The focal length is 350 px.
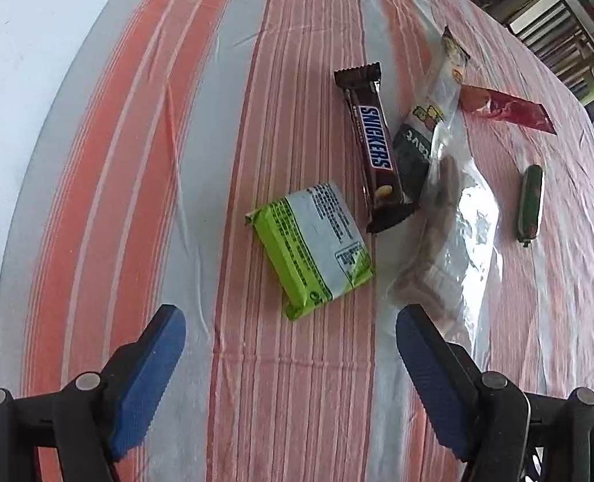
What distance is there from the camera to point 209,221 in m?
0.157

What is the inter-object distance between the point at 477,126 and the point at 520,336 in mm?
189

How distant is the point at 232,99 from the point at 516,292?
0.841ft

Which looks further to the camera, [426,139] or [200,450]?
[426,139]

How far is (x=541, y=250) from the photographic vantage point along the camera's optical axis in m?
0.284

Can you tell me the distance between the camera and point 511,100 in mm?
266

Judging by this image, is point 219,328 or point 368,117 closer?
point 219,328

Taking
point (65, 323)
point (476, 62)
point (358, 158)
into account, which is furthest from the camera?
point (476, 62)

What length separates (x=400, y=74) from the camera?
9.87 inches

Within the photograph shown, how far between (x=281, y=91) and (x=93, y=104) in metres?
0.108

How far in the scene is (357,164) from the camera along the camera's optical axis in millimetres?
204

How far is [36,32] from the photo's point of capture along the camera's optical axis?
8.6cm

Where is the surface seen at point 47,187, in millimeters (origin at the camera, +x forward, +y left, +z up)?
(127, 111, 22)

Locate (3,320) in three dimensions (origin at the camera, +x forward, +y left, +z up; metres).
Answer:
(0.106, 0.121, -0.036)

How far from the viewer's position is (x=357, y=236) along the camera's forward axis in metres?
0.177

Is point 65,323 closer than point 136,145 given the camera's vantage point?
Yes

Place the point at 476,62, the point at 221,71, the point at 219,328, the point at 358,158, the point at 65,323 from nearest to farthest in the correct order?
1. the point at 65,323
2. the point at 219,328
3. the point at 221,71
4. the point at 358,158
5. the point at 476,62

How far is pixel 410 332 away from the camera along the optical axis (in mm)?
103

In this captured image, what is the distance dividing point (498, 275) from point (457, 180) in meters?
0.094

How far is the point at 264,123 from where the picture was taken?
18.4 cm

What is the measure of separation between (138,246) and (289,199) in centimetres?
7.2

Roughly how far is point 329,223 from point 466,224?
91 mm

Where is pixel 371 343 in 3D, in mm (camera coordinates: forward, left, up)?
(177, -39, -54)
